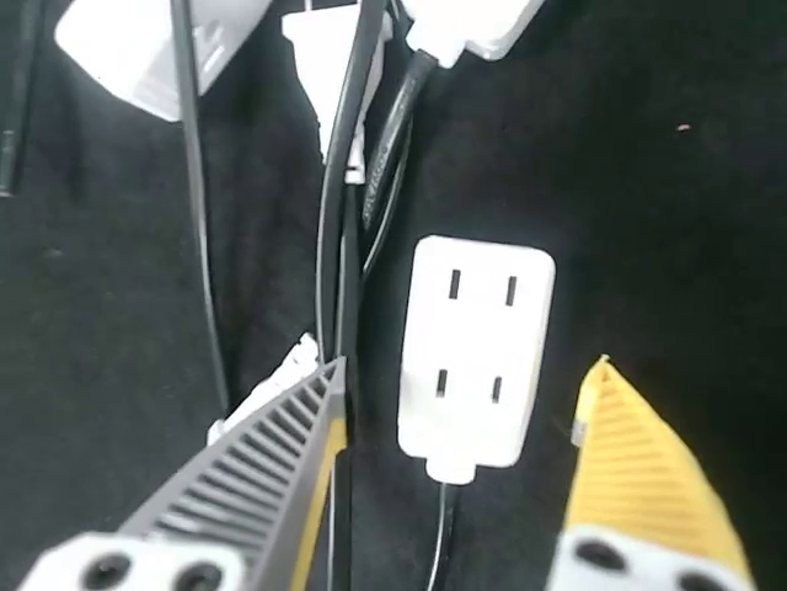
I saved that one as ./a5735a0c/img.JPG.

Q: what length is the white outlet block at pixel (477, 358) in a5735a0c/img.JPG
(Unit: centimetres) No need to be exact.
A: Roughly 6 centimeters.
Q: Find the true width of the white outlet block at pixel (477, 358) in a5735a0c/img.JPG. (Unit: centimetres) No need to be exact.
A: Roughly 3 centimeters.
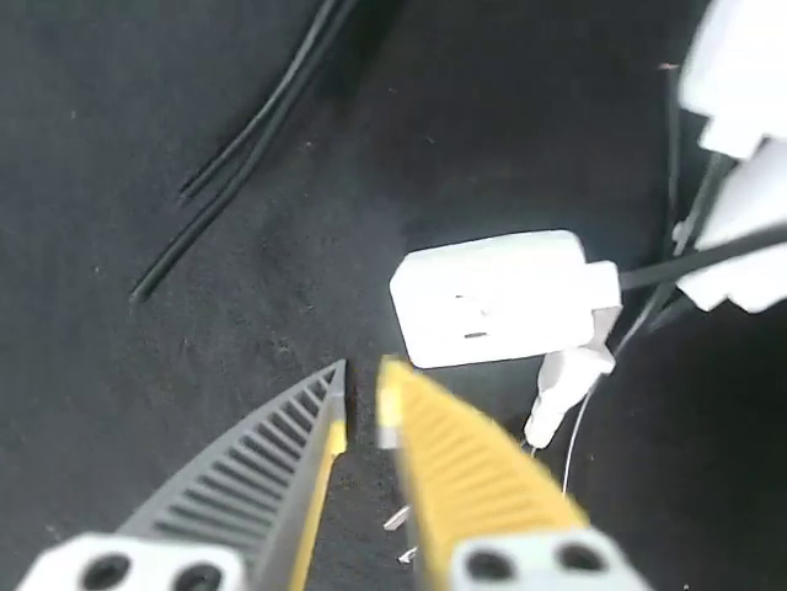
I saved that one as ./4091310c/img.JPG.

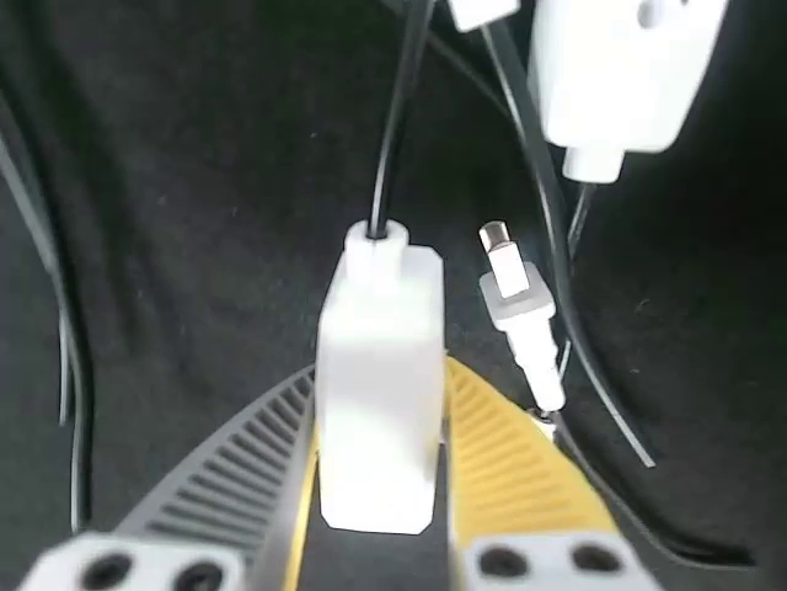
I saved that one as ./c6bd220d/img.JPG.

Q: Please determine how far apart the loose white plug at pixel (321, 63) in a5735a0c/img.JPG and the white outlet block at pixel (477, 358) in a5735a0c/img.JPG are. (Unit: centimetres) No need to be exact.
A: Roughly 7 centimeters.
